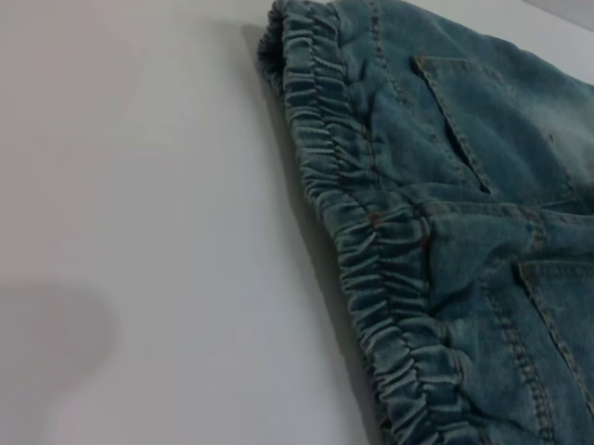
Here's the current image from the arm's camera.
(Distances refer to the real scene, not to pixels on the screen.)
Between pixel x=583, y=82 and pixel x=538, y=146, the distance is 7 inches.
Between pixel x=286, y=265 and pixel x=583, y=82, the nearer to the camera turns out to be pixel x=286, y=265.
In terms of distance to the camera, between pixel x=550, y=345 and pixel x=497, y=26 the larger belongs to pixel x=497, y=26.
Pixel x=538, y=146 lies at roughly 20 inches from the camera.
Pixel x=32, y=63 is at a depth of 12 inches.
